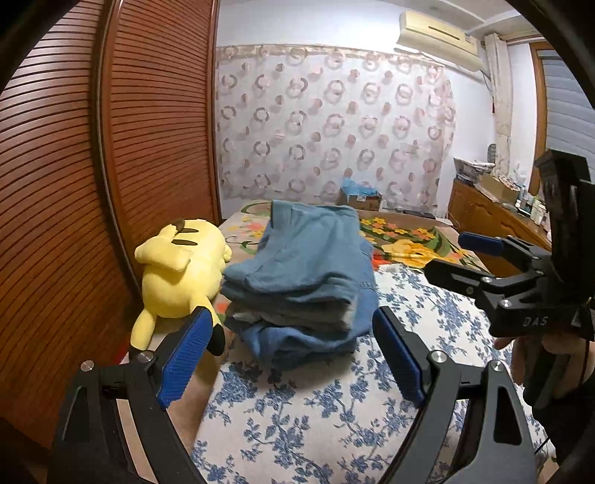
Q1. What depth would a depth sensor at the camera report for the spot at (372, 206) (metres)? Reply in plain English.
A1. Maybe 1.755 meters.

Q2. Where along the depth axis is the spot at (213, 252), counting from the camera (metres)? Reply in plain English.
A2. Depth: 0.645 meters.

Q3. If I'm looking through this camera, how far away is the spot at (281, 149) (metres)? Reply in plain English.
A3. 1.843 meters, roughly.

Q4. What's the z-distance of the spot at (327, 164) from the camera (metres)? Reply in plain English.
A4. Its depth is about 1.862 meters.

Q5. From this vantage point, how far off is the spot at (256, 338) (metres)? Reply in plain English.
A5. Estimated at 0.231 meters.

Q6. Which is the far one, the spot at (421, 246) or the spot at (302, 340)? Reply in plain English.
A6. The spot at (421, 246), I'd say.

